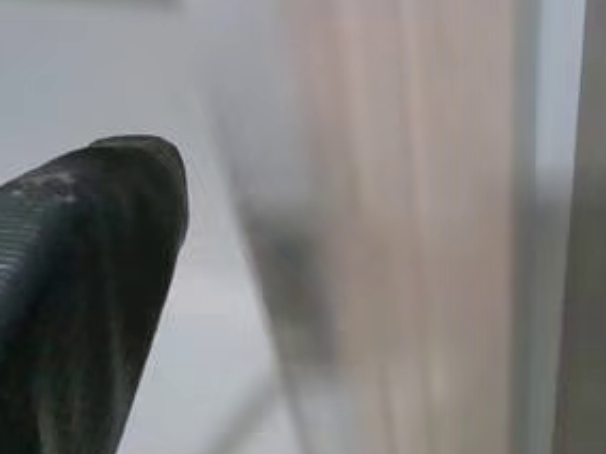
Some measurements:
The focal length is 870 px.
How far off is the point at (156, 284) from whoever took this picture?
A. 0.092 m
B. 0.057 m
A

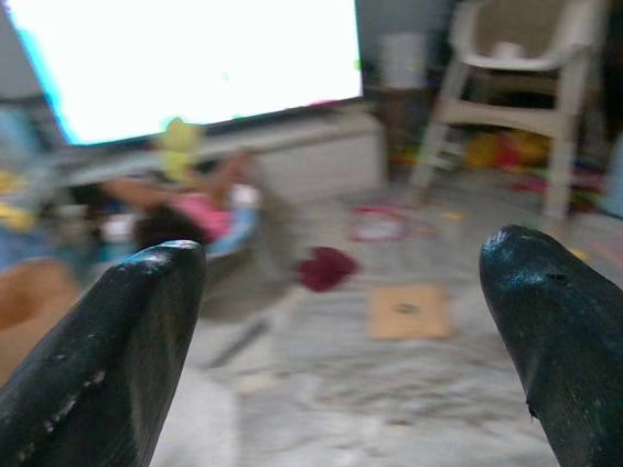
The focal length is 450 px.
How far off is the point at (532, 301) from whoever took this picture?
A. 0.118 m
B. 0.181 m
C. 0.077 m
C

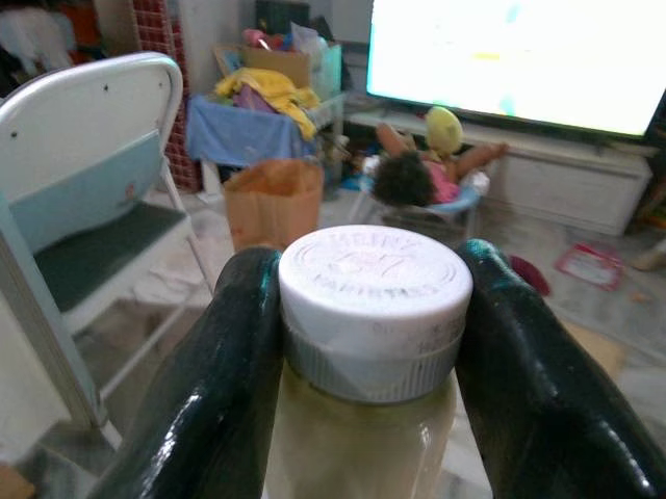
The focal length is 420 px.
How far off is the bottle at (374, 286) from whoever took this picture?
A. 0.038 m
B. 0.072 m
B

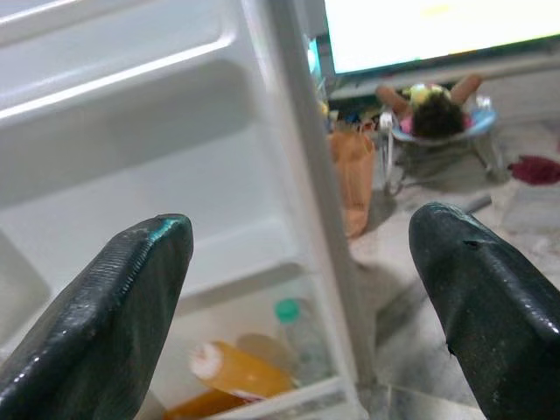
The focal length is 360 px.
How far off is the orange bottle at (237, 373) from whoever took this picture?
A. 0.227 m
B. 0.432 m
B

